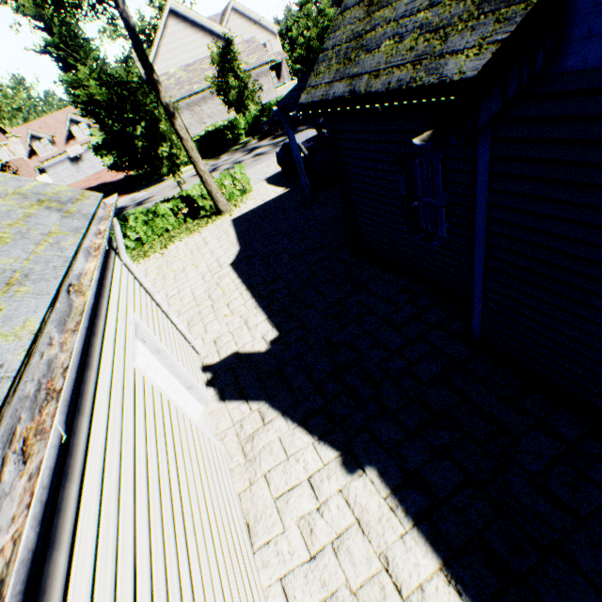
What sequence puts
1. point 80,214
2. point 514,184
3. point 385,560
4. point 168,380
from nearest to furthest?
point 514,184, point 385,560, point 80,214, point 168,380

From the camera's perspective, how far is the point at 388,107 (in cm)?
401

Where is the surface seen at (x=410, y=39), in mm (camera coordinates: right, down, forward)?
(1458, -3485, 4004)

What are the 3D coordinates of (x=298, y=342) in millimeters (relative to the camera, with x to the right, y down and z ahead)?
(-47, 835, 6008)

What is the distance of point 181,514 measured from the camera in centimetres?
264

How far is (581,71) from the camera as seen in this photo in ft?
6.88

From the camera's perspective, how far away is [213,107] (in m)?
29.8

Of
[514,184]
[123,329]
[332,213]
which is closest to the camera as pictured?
[514,184]

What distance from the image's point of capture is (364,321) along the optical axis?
231 inches

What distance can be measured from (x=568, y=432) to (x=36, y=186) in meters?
8.17

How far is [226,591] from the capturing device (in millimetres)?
2627

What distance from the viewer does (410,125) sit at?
4406mm

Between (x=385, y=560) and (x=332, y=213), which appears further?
(x=332, y=213)

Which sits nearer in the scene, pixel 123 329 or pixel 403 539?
pixel 403 539

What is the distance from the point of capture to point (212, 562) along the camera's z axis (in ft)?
8.75

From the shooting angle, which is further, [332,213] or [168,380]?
[332,213]

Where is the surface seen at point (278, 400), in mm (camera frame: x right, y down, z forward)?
(-376, 1690, 5125)

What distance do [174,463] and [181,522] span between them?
59 centimetres

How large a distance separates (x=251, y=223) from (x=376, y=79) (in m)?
8.07

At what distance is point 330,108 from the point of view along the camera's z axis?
553cm

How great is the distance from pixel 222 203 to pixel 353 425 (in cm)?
1187

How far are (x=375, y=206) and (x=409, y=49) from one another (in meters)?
2.68

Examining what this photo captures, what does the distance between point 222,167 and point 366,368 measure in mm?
21752
